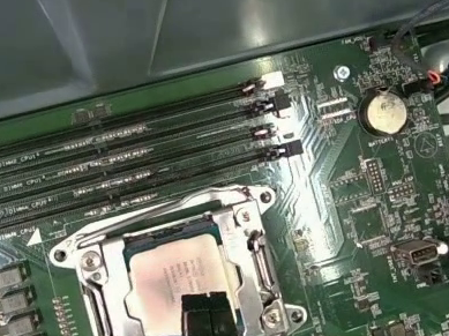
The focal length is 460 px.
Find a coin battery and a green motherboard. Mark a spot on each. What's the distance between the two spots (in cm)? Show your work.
Coin battery: pixel (379, 112), depth ≈ 21.3 cm
Green motherboard: pixel (367, 234), depth ≈ 21.5 cm
Gap in the image plane ≈ 5.8 cm
Depth gap = 21.5 - 21.3 = 0.2 cm
Total distance = √(gap in the image plane² + depth gap²) = √(5.8² + 0.2²) = 5.8 cm
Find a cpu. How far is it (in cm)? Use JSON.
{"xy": [174, 278], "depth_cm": 19.4}
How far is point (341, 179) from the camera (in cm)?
21.5
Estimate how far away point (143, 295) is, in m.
0.19
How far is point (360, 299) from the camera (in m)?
0.21
